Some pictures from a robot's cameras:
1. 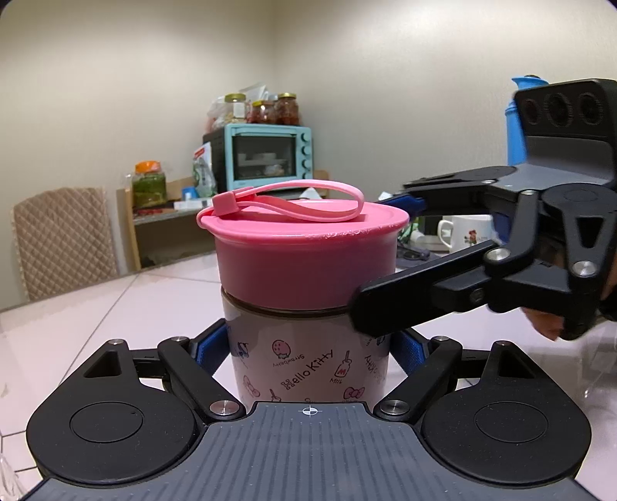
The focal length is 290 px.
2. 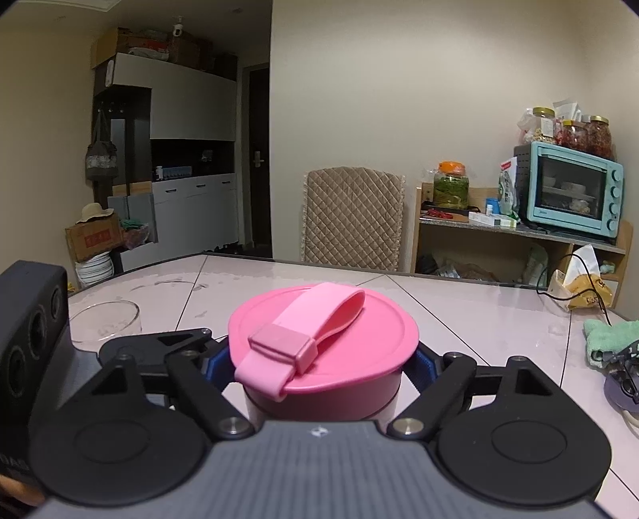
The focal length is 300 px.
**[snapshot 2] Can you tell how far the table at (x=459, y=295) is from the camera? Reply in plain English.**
The depth at the table at (x=459, y=295) is 48.2 centimetres.

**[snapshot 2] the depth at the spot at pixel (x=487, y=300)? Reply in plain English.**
From the lens, the spot at pixel (x=487, y=300) is about 45.5 centimetres away.

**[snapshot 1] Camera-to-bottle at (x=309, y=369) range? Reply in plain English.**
The bottle at (x=309, y=369) lies at roughly 10.0 centimetres from the camera.

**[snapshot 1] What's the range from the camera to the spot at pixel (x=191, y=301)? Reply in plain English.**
Along the camera's viewing axis, the spot at pixel (x=191, y=301) is 36.0 centimetres out.

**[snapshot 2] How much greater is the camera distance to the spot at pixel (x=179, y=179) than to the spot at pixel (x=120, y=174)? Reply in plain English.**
The distance from the camera to the spot at pixel (x=179, y=179) exceeds that to the spot at pixel (x=120, y=174) by 32.2 centimetres.

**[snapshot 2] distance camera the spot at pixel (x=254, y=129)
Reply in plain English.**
Along the camera's viewing axis, the spot at pixel (x=254, y=129) is 284.1 centimetres out.

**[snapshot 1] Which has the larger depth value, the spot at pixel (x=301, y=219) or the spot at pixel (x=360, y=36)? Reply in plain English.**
For the spot at pixel (x=301, y=219) versus the spot at pixel (x=360, y=36), the deeper object is the spot at pixel (x=360, y=36).

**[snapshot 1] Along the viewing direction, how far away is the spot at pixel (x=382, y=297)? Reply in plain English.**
The photo places the spot at pixel (x=382, y=297) at a depth of 8.3 centimetres.

